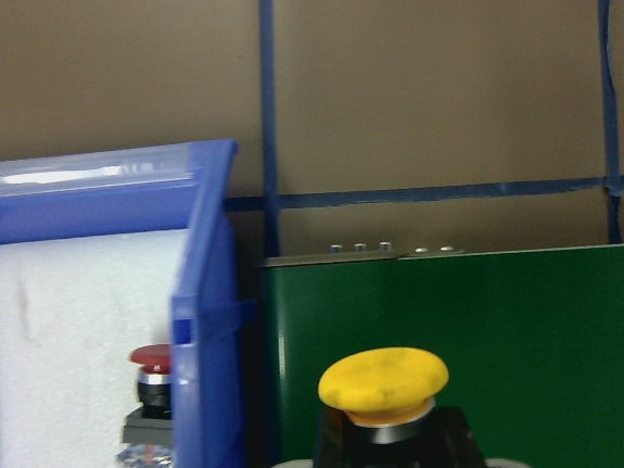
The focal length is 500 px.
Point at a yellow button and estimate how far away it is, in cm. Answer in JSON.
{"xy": [382, 381], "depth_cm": 14.7}
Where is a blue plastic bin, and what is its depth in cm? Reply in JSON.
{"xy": [165, 187], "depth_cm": 29.5}
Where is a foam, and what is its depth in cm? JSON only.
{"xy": [85, 300], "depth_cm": 33.2}
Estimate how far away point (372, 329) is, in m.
0.286
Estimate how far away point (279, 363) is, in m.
0.284
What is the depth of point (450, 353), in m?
0.286
